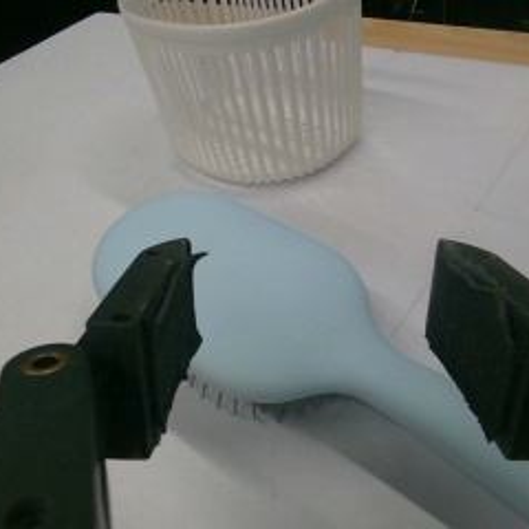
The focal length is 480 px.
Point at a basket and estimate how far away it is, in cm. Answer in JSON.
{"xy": [250, 89], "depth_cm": 22.4}
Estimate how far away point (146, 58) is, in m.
0.246
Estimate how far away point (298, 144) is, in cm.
25.4
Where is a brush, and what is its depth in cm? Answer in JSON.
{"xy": [283, 298], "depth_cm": 16.6}
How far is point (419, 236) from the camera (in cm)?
22.6
